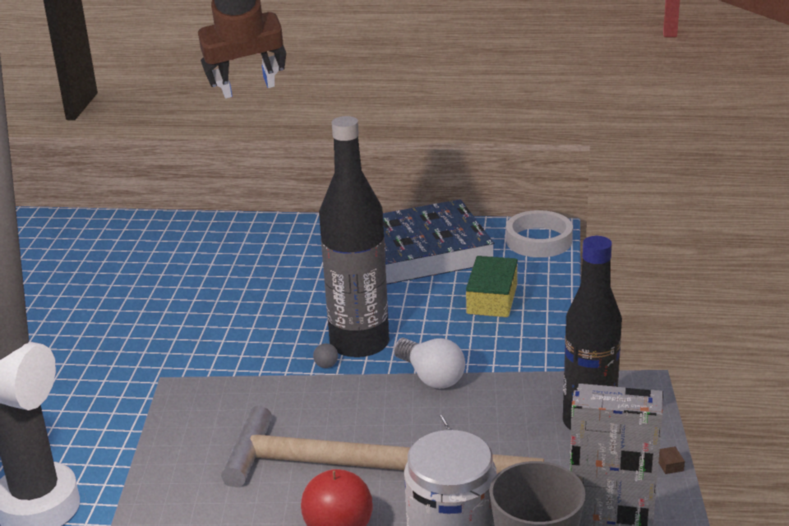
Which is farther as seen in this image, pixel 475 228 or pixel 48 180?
pixel 48 180

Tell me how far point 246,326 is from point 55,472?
1.238 feet

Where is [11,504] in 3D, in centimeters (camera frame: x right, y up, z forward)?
(-39.4, -24.8, 128.5)

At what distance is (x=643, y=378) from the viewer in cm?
148.5

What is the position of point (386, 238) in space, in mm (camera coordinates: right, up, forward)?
(-11, 34, 1738)

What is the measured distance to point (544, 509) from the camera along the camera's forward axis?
120.8 cm

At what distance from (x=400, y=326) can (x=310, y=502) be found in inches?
16.01

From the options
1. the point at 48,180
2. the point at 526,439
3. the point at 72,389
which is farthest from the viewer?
the point at 48,180

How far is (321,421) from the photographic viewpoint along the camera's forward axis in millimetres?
1439

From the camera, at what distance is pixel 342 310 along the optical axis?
151.8 cm

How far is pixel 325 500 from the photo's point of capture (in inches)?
48.50

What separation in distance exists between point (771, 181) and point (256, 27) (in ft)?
7.67

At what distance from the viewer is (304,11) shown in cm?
492.4

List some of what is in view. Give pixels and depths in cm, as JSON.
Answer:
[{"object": "bulb", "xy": [433, 361], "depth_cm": 145.0}]

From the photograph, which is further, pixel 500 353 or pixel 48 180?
pixel 48 180

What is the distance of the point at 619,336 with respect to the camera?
1.35 metres

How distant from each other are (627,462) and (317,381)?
0.46 meters

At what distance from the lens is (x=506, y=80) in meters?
4.23
